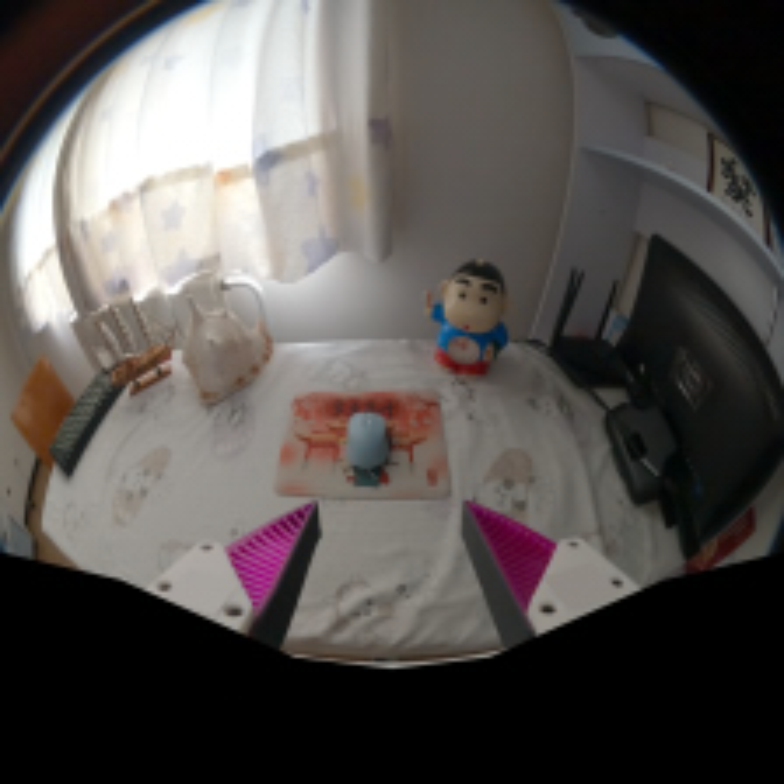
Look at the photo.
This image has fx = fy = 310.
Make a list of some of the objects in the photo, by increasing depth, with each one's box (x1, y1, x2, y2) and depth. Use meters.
light blue computer mouse: [346, 413, 388, 469]; 0.448 m
red mouse pad: [276, 392, 452, 500]; 0.456 m
cartoon boy figurine: [424, 259, 508, 374]; 0.472 m
white ceramic pitcher: [178, 273, 273, 406]; 0.493 m
wooden cup rack: [112, 346, 172, 396]; 0.527 m

